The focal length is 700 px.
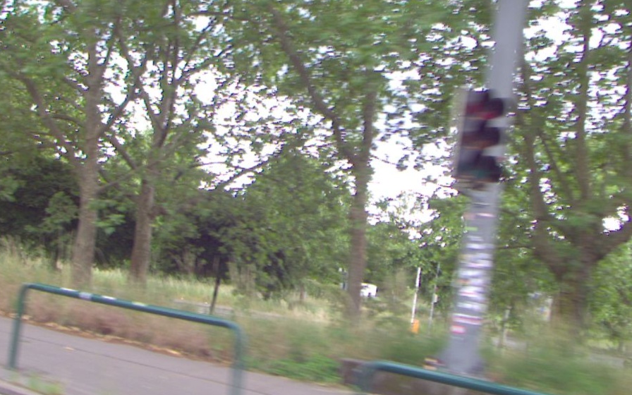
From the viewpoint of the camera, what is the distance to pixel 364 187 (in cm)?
1373

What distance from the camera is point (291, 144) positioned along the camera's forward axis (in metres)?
18.8

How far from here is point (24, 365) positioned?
24.7 ft

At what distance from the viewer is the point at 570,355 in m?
8.55

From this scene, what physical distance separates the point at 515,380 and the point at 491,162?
260 cm

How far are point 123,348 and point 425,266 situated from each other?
4883 centimetres

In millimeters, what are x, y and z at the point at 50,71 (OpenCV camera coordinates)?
(-4220, -1916, 10946)

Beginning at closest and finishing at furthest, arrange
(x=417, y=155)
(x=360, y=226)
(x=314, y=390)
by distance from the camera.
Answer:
(x=314, y=390)
(x=360, y=226)
(x=417, y=155)

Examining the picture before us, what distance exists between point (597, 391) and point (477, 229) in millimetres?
2450

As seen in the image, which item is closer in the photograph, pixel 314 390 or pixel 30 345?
pixel 314 390

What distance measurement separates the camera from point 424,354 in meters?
9.32

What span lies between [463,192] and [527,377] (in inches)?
100

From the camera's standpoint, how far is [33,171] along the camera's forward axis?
74.4 feet

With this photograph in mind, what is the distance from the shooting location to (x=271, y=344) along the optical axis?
30.5 feet

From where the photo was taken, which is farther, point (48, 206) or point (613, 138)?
point (48, 206)

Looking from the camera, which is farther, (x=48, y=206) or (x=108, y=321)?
(x=48, y=206)

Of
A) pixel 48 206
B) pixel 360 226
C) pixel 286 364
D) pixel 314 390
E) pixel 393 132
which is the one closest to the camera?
pixel 314 390

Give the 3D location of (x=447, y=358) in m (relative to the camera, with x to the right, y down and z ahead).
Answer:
(1.59, 1.89, 8.51)

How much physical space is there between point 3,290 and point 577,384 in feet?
31.6

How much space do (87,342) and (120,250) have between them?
1718 cm

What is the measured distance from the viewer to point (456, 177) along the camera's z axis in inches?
274

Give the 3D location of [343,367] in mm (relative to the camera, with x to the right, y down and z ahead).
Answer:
(338, 2094, 8778)

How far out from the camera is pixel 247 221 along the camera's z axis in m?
24.2
